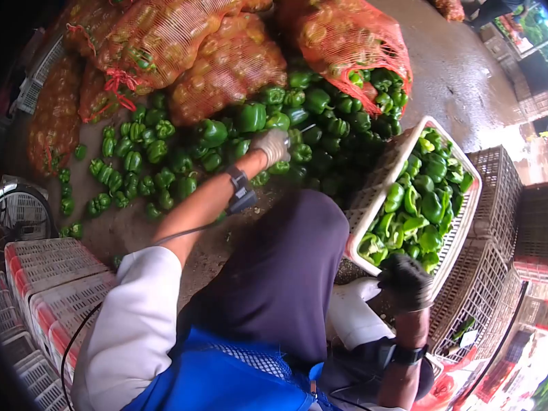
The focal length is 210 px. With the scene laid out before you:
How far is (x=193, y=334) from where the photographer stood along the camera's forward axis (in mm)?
296

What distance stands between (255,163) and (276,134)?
90 mm

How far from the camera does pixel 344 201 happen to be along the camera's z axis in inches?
27.45

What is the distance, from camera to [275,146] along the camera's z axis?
440 mm

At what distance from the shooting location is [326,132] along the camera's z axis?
67.2 centimetres

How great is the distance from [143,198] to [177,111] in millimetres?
330

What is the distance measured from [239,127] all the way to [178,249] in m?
0.458

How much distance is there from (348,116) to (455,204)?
47.6 cm

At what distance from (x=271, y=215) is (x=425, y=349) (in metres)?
0.356

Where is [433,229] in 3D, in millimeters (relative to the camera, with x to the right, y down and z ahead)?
(439, 64, 459)

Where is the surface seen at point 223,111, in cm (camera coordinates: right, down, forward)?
(-17.6, -31.5, 64.7)

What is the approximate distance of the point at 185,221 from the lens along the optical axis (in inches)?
11.82

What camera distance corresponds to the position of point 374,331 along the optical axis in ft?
1.428

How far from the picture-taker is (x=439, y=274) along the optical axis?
468 mm

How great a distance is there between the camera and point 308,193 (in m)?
0.265

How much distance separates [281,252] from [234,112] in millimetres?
519

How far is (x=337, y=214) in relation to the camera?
254 millimetres

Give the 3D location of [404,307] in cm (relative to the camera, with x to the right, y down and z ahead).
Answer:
(21.4, 17.2, 27.2)
